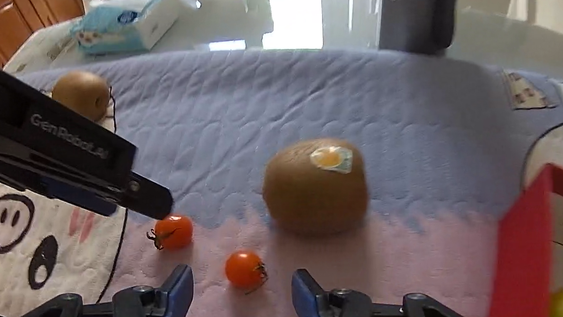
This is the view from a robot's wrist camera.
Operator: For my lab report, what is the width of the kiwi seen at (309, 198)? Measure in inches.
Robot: About 2.4 inches
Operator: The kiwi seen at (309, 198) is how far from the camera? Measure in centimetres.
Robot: About 18.4 centimetres
